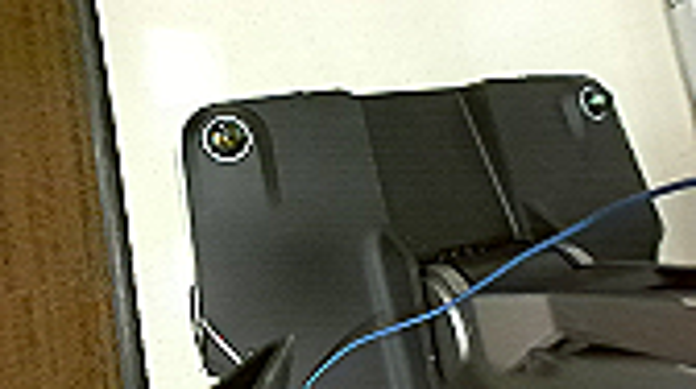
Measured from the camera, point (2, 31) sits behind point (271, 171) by 8.6 in.
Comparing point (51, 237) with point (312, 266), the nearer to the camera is point (312, 266).
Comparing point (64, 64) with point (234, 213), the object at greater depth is point (64, 64).
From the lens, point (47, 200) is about 24.8 in away.
